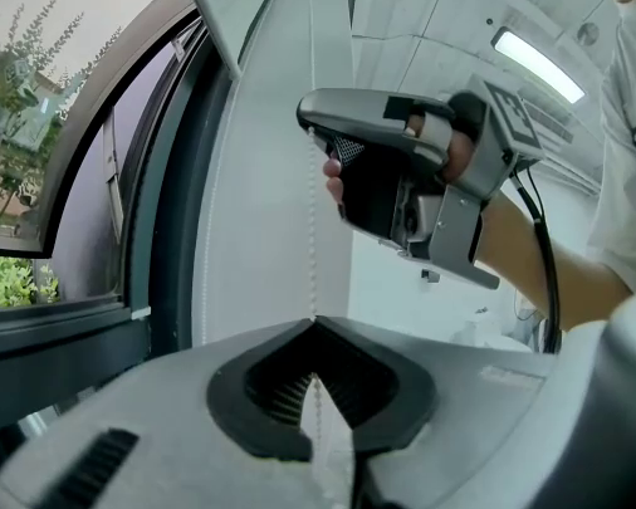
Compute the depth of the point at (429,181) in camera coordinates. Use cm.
About 11.5 centimetres
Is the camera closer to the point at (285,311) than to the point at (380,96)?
No
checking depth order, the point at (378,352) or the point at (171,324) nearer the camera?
The point at (378,352)
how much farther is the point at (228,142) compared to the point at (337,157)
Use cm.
About 11.5 centimetres
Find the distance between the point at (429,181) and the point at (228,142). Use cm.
About 28.4 centimetres
